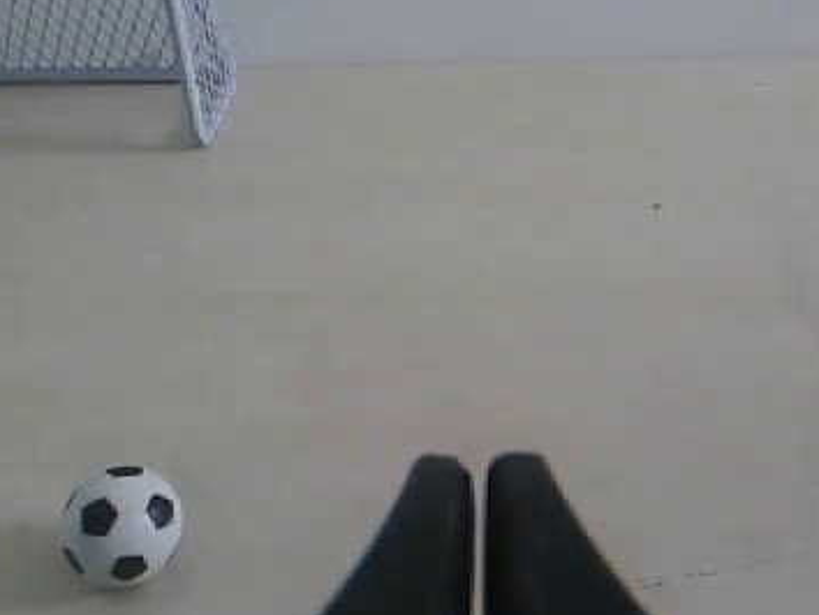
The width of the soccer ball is three centimetres.
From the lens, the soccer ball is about thirty-four centimetres away.
